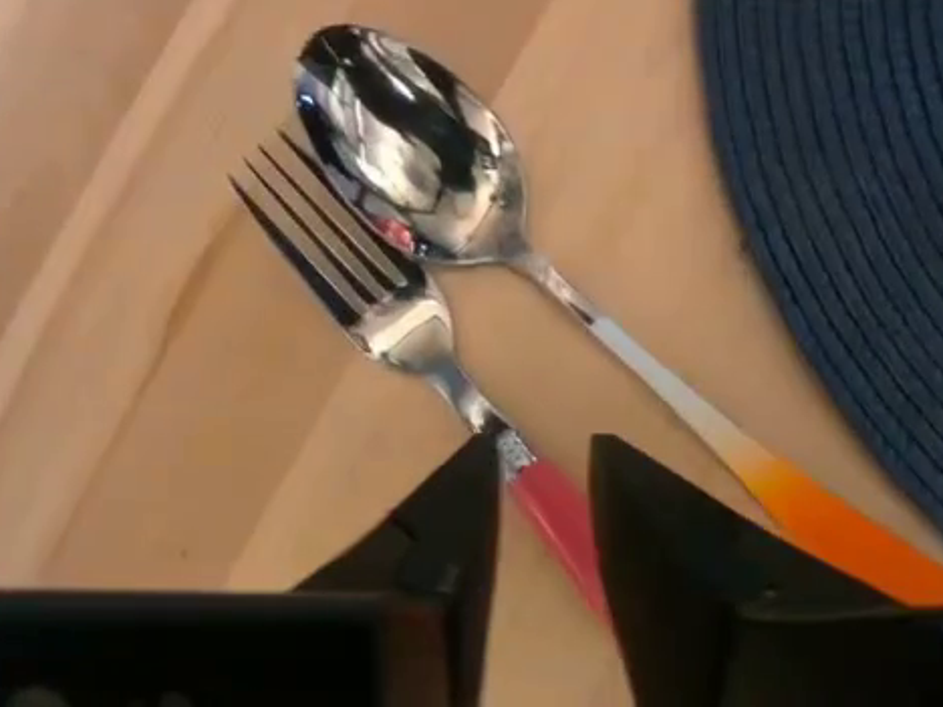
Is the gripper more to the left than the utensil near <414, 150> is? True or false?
False
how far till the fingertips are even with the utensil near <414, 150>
About 80 mm
